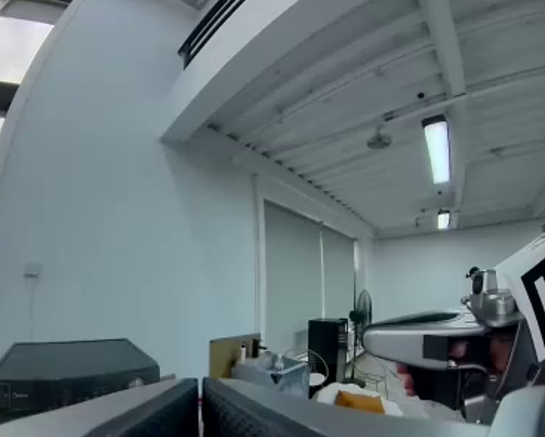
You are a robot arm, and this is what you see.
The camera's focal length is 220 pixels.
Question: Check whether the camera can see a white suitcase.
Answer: No

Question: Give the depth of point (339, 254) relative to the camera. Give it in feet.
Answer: 16

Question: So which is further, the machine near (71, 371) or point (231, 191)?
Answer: point (231, 191)

